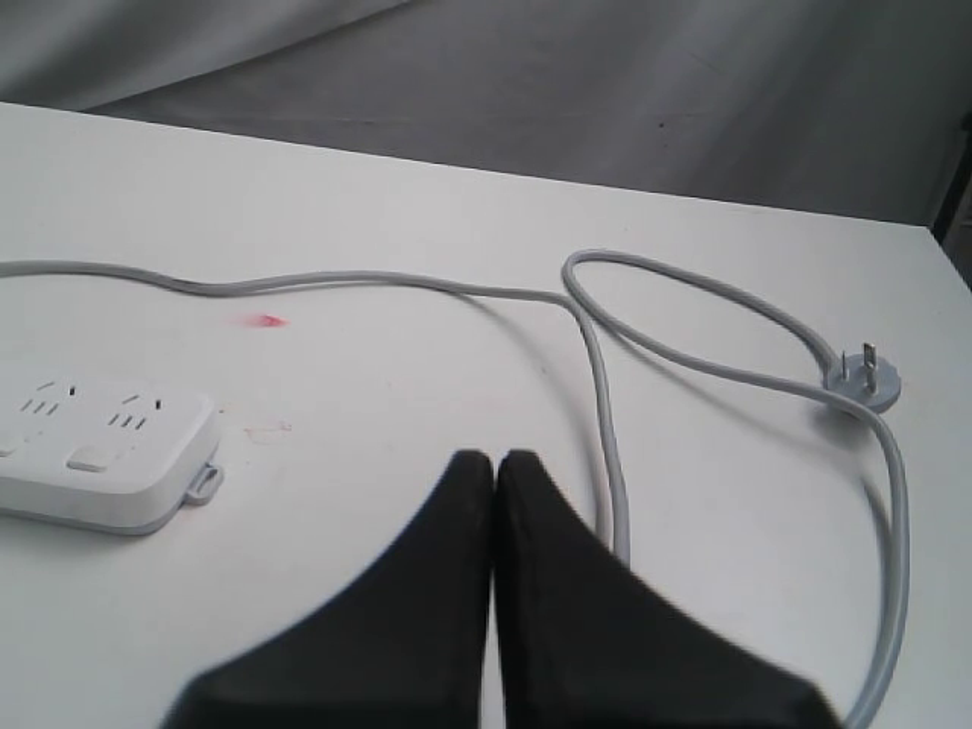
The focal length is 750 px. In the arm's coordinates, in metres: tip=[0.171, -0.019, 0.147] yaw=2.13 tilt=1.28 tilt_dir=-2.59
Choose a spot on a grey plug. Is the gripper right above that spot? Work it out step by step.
Grey plug: pixel (864, 375)
Going straight down, the gripper lands: below the image
Gap right in the image ≈ 0.226 m
Gap up in the image ≈ 0.248 m
Image right, in the arm's axes = (cos(yaw), sin(yaw)) = (cos(2.13), sin(2.13)) = (-0.531, 0.848)
Image up, in the arm's axes = (-sin(yaw), cos(yaw)) = (-0.848, -0.531)
Move = gap right · image right + gap up · image up = 0.226 · (-0.531, 0.848) + 0.248 · (-0.848, -0.531) = (-0.330, 0.060) m
Target = tip + move = (0.171, -0.019) + (-0.330, 0.060) = (-0.159, 0.041) m
Length of the move = √((-0.330)² + 0.060²) = 0.335 m
Lined up (within 0.02 m)? 0.335 ≥ 0.02, so no
